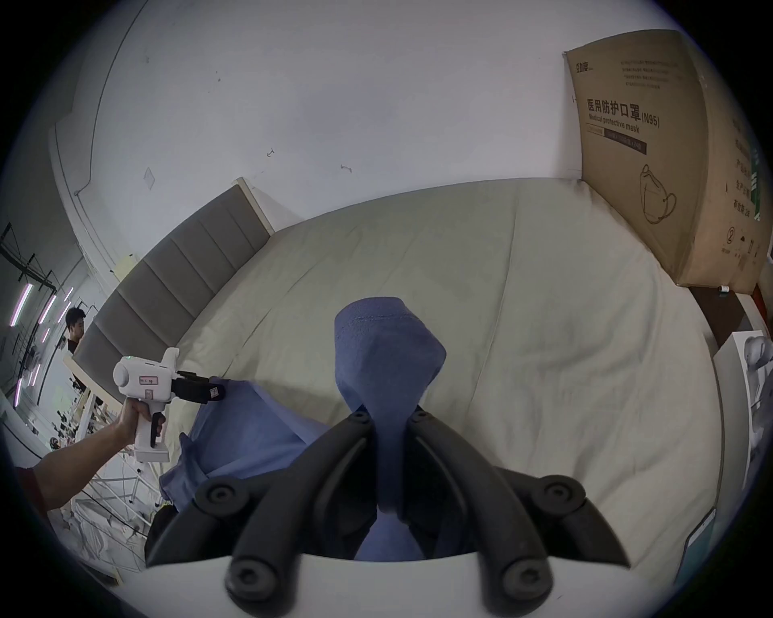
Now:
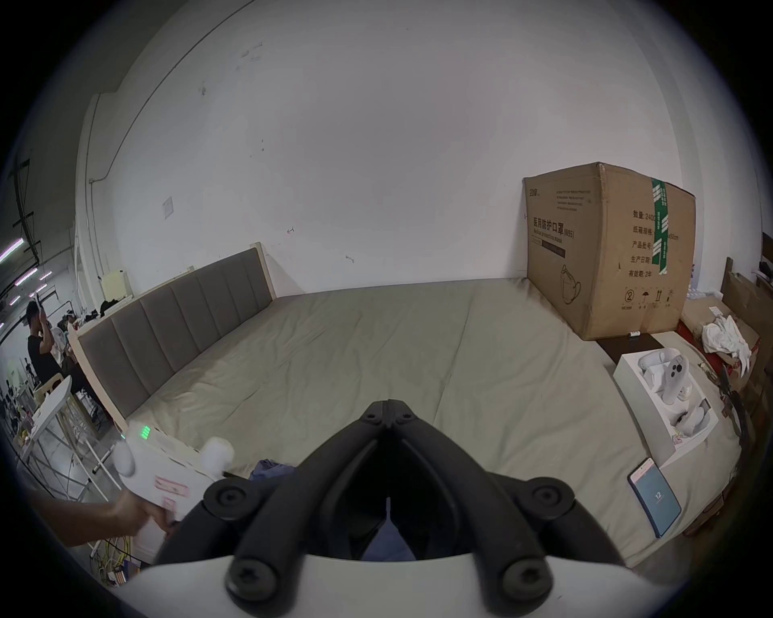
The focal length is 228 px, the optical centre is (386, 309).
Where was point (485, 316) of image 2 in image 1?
[539, 228]
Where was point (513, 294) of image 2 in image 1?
[571, 199]
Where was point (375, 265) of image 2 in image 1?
[379, 171]
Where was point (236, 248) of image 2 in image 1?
[222, 192]
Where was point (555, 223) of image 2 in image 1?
[625, 105]
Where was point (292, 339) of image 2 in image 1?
[276, 285]
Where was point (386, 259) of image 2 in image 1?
[392, 160]
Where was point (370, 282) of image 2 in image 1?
[377, 193]
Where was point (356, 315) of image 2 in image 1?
[354, 239]
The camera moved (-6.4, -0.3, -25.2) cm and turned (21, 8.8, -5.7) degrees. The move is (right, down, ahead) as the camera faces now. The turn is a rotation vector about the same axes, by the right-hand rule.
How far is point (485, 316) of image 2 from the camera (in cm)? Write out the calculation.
Match in image 1: (539, 228)
Lens distortion: too large to triangulate
Estimated depth ≈ 73.6 cm
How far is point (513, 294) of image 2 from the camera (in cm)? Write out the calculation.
Match in image 1: (571, 199)
Lens distortion: too large to triangulate
Estimated depth ≈ 85.3 cm
